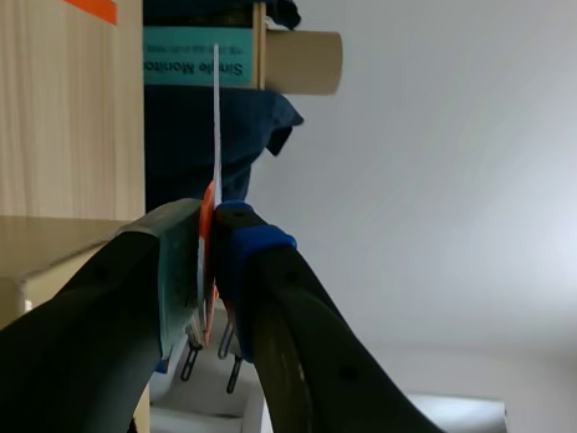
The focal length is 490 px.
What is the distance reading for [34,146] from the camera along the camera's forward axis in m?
0.326

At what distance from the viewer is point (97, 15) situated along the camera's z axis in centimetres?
40.4

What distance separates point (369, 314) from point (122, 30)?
74.18 inches

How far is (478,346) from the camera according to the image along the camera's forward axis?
232.3 cm

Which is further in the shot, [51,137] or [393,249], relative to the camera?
[393,249]

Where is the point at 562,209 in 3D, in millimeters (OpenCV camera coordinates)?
(785, -20, 1437)

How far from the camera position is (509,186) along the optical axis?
1382mm

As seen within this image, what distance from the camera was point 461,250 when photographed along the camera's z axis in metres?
1.676

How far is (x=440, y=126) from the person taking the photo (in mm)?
1224

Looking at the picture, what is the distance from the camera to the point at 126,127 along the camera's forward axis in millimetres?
473

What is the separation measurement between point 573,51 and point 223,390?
206.8 cm

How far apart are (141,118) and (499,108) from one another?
930 millimetres

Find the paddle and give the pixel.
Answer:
(218,112)

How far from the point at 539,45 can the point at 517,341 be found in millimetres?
1597

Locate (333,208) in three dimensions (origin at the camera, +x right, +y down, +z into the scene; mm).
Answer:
(142, -26, 1565)

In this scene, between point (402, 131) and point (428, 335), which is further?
point (428, 335)

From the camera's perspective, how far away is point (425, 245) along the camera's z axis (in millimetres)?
1680

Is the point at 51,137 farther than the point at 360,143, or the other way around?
the point at 360,143
